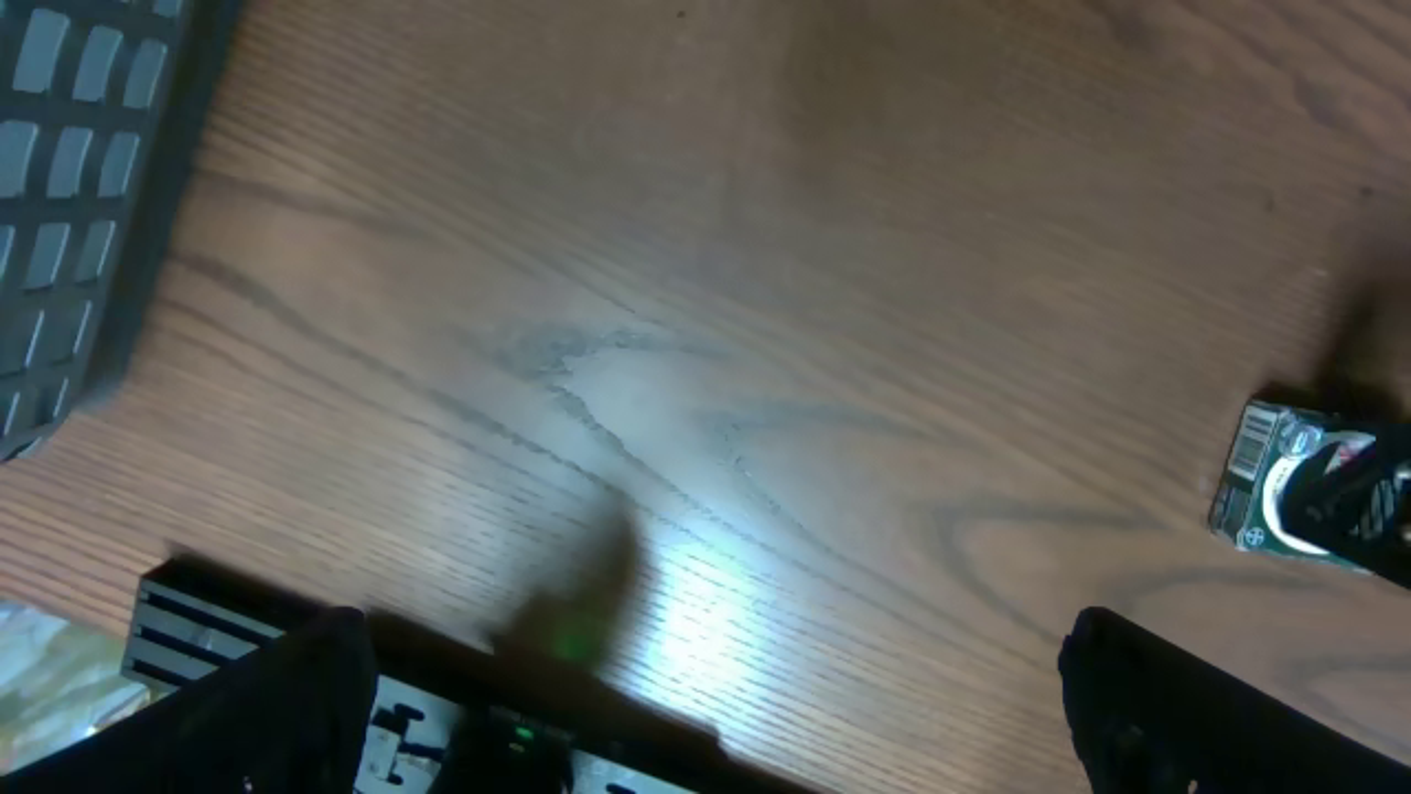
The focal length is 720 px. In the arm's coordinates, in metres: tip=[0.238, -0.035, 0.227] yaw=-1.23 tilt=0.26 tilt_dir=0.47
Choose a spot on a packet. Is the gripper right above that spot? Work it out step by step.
Packet: pixel (1301, 479)
Where the gripper would land: (725, 370)
Gap right in the image ~ 0.246 m
Gap up in the image ~ -0.037 m
Image right, in the arm's axes = (cos(yaw), sin(yaw)) = (cos(-1.23), sin(-1.23)) = (0.334, -0.942)
Image up, in the arm's axes = (-sin(yaw), cos(yaw)) = (0.942, 0.334)
Move = gap right * image right + gap up * image up = 0.246 * (0.334, -0.942) + (-0.037) * (0.942, 0.334) = (0.047, -0.244) m
Goal = tip + move = (0.238, -0.035) + (0.047, -0.244) = (0.285, -0.279) m
Length of the move = sqrt(0.047**2 + (-0.244)**2) = 0.248 m
Lined up (within 0.02 m)? 0.248 >= 0.02, so no
